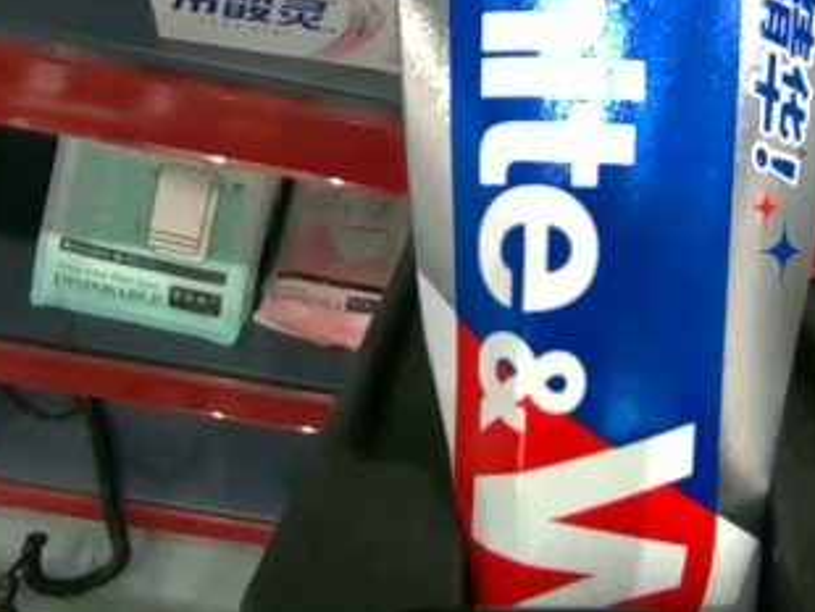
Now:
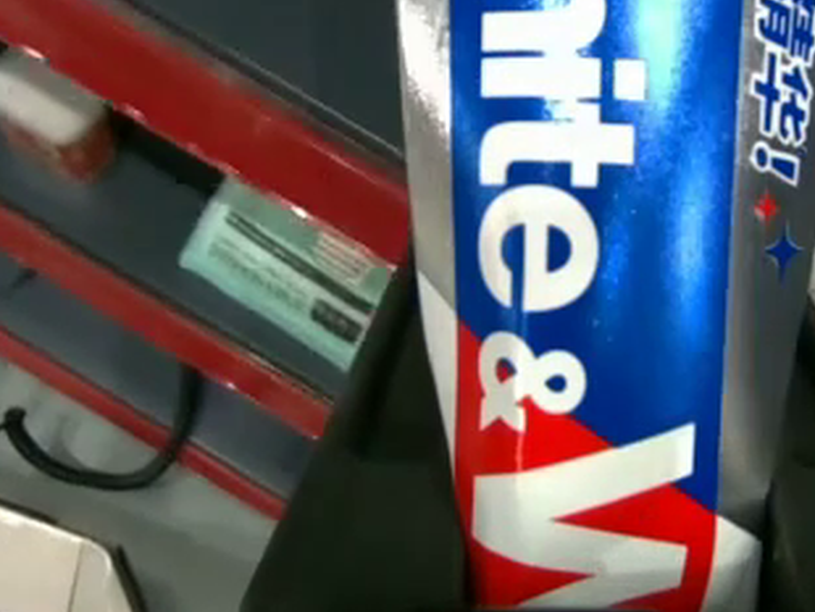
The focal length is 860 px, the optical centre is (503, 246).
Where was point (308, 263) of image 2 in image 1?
[150, 258]
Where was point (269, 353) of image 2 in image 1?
[145, 352]
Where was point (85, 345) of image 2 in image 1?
out of view
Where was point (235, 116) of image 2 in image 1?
out of view
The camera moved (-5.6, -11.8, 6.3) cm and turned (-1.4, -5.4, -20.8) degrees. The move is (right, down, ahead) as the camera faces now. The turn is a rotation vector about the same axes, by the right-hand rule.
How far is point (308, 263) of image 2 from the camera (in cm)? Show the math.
Same point in image 1: (150, 258)
Lens distortion: small
With the camera's turn undone = (150, 258) rotated by (1.4, 5.4, 20.8) degrees = (261, 129)
Disparity in y = 129 - 263 = -134 px
Pixels from centre = 129 - 246 = -117 px
Depth = (focal length * move down - pixels from centre * move ahead) / disparity = (860 * (-11.8) - (-117) * 6.3) / (-134) = (-10148 - (-737.1)) / (-134) = -9410.9 / (-134) = 70.2 cm
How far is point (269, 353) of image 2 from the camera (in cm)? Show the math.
Same point in image 1: (145, 352)
Lens distortion: small
With the camera's turn undone = (145, 352) rotated by (1.4, 5.4, 20.8) degrees = (226, 213)
Disparity in y = 213 - 353 = -140 px
Pixels from centre = 213 - 246 = -33 px
Depth = (focal length * move down - pixels from centre * move ahead) / disparity = (860 * (-11.8) - (-33) * 6.3) / (-140) = (-10148 - (-207.9)) / (-140) = -9940.1 / (-140) = 71.0 cm
